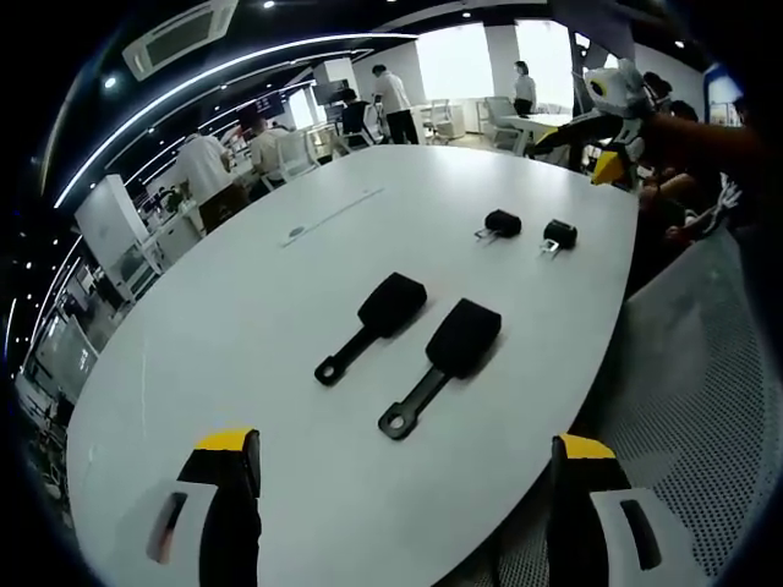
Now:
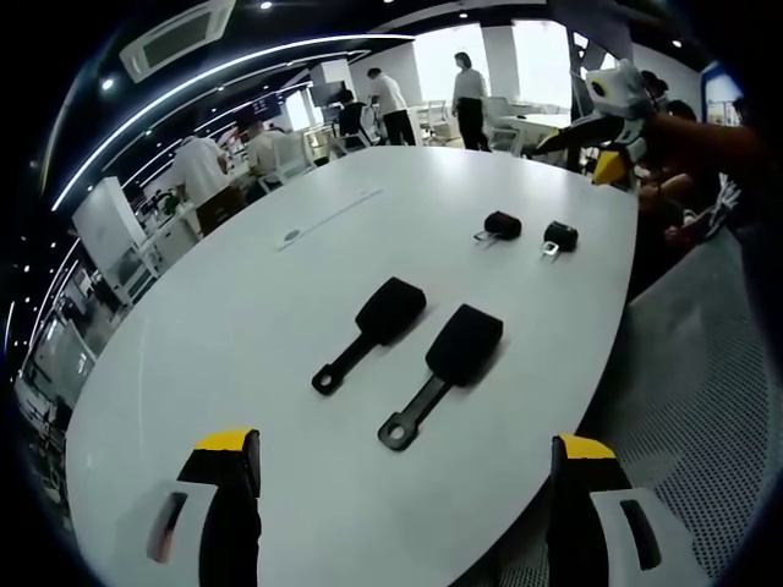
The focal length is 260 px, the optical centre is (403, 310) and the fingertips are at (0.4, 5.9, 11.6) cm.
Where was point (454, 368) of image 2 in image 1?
[453, 360]
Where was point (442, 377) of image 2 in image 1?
[441, 368]
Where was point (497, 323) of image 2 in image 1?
[495, 317]
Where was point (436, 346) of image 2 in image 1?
[435, 339]
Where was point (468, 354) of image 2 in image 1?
[467, 347]
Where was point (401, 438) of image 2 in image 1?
[401, 427]
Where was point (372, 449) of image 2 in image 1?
[372, 439]
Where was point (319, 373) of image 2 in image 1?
[322, 365]
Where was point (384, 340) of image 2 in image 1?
[386, 333]
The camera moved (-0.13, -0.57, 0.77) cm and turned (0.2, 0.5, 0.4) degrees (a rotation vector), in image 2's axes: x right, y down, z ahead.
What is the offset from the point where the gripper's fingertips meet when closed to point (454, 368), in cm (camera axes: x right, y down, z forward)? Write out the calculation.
In image 1: (453, 360)
Lens distortion: small
Without the rotation = (453, 360) rotated by (-0.2, -0.5, -0.4) degrees = (451, 361)
Disparity in y = 361 - 368 = -7 px, too small to triangulate
Estimated depth ~ 22.7 cm
Right of the camera ~ 4.6 cm
Down from the camera ~ 5.3 cm
From the fingertips = (right, down, depth) - fingertips = (4.6, 5.3, 22.7) - (0.4, 5.9, 11.6) = (4.2, -0.6, 11.1) cm
Would closing now pinch that exact spot? no
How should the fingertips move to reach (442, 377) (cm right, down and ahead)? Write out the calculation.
In image 1: (441, 368)
Lens distortion: small
Without the rotation = (441, 368) rotated by (-0.2, -0.5, -0.4) degrees = (439, 369)
Disparity in y = 369 - 377 = -8 px, too small to triangulate
Estimated depth ~ 23.2 cm
Right of the camera ~ 3.6 cm
Down from the camera ~ 6.2 cm
From the fingertips = (right, down, depth) - fingertips = (3.6, 6.2, 23.2) - (0.4, 5.9, 11.6) = (3.2, 0.3, 11.6) cm
Would closing now pinch that exact spot? no
